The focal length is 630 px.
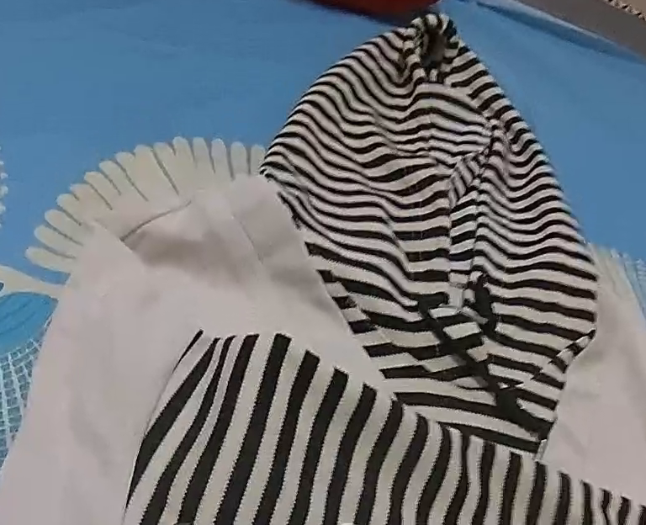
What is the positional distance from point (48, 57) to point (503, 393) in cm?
42.6

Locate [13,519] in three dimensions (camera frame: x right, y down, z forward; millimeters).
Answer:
(-131, 104, 223)

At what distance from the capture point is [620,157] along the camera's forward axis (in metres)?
0.616

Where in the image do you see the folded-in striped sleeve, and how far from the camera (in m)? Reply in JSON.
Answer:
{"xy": [288, 465], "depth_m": 0.280}

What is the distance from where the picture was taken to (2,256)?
324 mm

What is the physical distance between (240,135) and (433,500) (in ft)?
0.937

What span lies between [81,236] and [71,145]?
0.088 metres

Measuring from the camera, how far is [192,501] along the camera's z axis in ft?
0.836

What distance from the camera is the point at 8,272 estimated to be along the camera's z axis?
1.043 feet

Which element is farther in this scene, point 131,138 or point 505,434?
point 131,138

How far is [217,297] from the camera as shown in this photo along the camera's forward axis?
0.338 metres

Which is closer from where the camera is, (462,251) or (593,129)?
(462,251)

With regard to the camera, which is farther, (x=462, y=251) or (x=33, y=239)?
(x=462, y=251)

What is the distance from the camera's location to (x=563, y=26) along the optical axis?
0.796 metres

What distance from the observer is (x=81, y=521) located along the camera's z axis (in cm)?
23.2

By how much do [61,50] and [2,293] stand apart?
261mm

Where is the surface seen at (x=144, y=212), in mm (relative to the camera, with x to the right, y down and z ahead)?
(-104, -32, 358)

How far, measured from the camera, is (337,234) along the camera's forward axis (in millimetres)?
384
